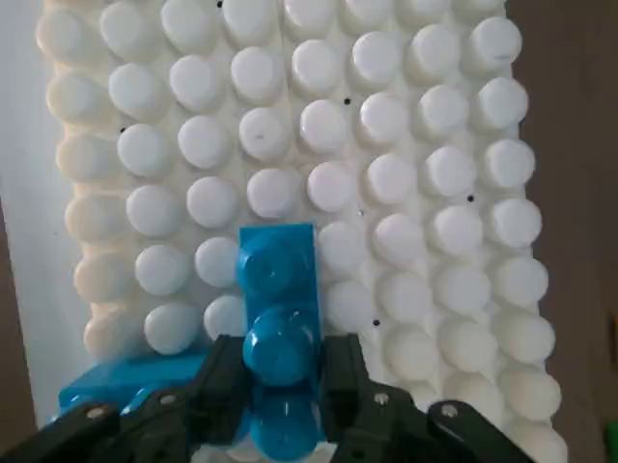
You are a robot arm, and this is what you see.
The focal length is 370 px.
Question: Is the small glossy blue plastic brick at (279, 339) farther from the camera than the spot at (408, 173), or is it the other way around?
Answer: spot at (408, 173)

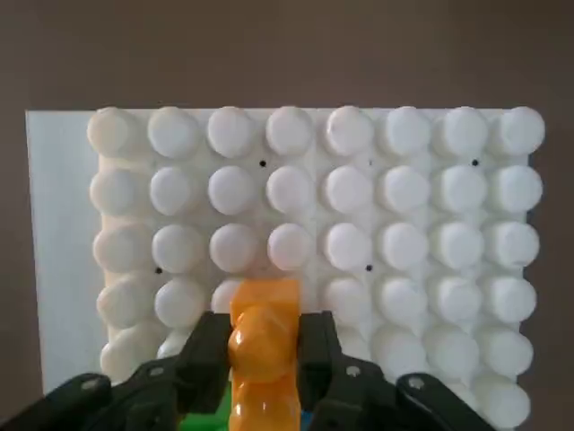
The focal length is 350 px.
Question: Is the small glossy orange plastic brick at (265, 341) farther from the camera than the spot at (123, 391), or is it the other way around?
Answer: small glossy orange plastic brick at (265, 341)

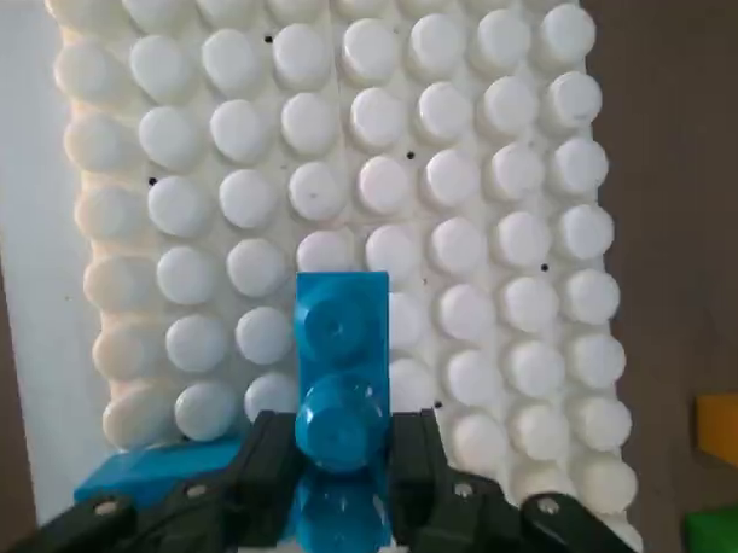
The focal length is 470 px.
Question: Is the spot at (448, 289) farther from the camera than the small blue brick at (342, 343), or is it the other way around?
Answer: spot at (448, 289)

